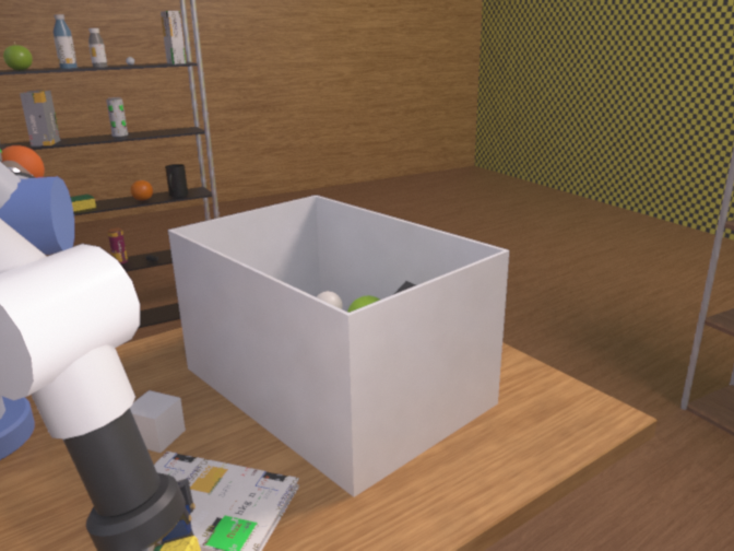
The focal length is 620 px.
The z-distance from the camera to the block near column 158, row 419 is 74.3 centimeters.
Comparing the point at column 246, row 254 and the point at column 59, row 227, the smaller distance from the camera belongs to the point at column 59, row 227.
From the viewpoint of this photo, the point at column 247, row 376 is 79.5 centimeters away.
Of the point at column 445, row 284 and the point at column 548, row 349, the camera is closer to the point at column 445, row 284.
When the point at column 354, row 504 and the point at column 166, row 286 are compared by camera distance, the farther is the point at column 166, row 286.
